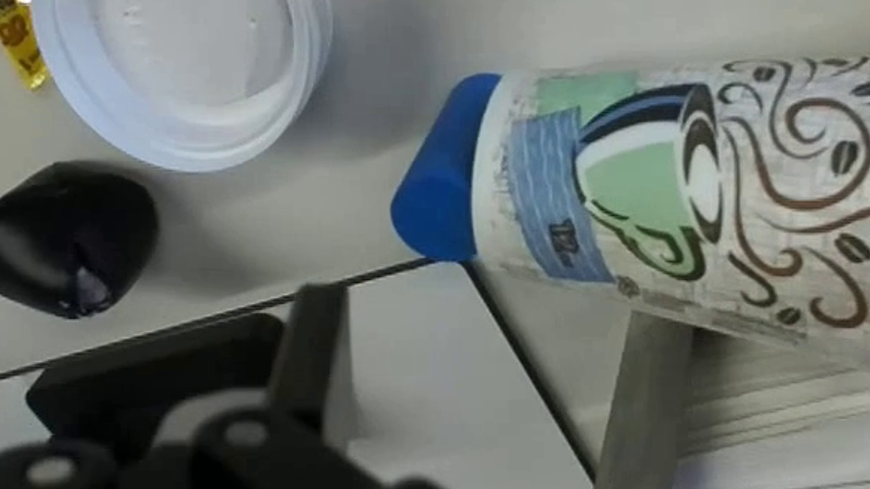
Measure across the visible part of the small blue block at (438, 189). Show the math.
True span ≈ 5.1 cm
Endpoints: (429, 258), (451, 91)
Span in pixels = √((451 − 429)² + (258 − 91)²) = 168 px
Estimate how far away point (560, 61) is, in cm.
34.0
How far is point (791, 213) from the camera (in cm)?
24.5
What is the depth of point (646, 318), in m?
0.354
